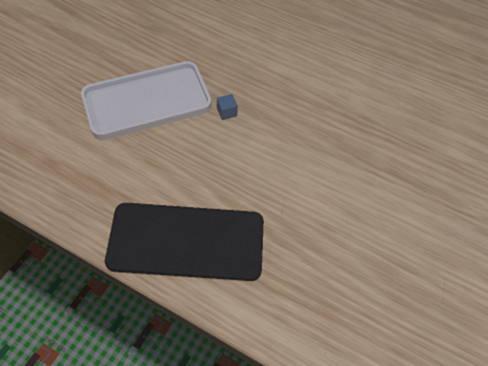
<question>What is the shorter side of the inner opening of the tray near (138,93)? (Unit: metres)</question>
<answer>0.071 m.</answer>
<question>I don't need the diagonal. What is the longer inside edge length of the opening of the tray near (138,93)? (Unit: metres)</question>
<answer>0.139 m.</answer>
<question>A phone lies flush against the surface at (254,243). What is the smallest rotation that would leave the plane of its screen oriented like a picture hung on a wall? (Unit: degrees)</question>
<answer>90 degrees.</answer>
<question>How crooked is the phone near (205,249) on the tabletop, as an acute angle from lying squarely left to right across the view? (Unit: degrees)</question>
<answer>3 degrees.</answer>
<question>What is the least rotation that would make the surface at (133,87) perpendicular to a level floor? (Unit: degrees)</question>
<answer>90 degrees.</answer>
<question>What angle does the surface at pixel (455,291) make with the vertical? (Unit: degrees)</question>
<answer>90 degrees.</answer>
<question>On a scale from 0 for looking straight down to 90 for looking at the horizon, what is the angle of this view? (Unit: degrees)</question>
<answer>30 degrees.</answer>
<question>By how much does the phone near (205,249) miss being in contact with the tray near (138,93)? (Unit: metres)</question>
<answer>0.091 m.</answer>
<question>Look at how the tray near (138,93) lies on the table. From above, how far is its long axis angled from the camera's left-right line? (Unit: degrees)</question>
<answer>21 degrees.</answer>
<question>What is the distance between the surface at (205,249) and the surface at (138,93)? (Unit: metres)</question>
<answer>0.224 m.</answer>
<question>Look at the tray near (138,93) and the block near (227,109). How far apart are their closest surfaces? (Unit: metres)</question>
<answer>0.007 m.</answer>
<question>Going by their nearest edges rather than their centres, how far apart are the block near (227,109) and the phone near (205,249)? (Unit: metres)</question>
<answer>0.123 m.</answer>
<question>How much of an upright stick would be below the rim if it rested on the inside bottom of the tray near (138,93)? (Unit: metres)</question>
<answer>0.008 m.</answer>
